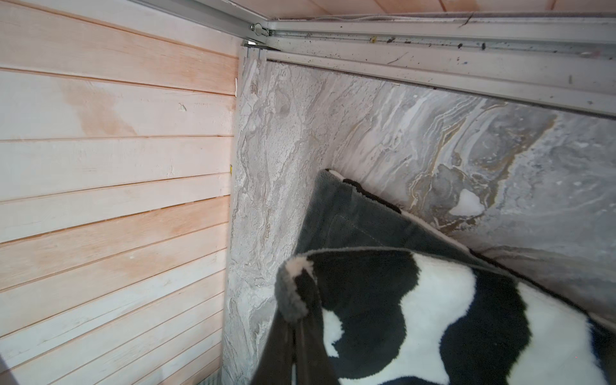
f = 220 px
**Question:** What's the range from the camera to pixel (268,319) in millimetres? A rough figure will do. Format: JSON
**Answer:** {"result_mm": 424}

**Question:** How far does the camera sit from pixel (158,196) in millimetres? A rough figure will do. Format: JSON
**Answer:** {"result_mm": 343}

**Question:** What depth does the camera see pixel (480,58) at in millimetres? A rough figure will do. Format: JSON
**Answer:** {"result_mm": 168}

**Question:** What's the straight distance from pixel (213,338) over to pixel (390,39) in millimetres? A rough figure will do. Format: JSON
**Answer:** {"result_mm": 744}

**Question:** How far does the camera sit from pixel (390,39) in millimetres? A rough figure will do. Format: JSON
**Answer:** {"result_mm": 214}

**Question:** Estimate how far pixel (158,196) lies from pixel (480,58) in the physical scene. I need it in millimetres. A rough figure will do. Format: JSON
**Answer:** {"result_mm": 420}

